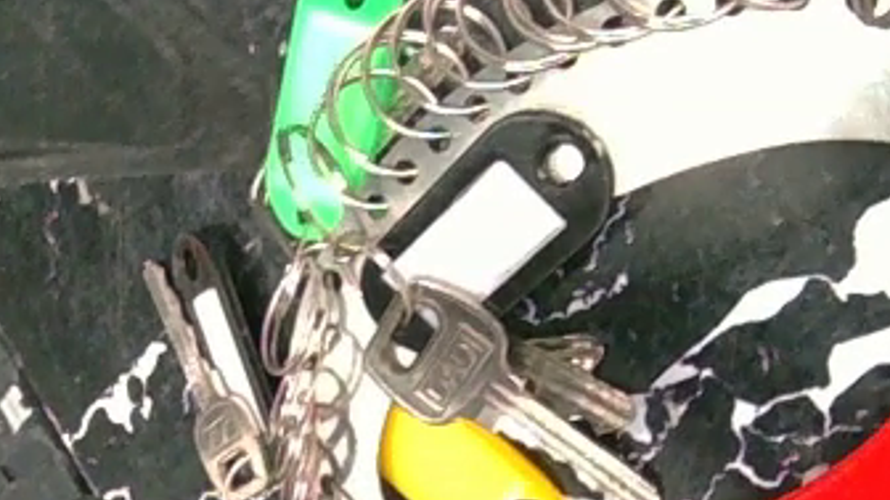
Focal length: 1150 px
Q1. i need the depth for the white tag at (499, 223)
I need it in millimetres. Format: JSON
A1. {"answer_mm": 174}

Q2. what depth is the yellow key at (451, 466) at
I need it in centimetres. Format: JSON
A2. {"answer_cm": 19}

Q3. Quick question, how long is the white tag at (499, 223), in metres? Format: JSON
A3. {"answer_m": 0.02}

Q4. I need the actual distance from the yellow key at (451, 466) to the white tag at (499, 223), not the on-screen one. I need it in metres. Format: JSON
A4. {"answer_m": 0.04}

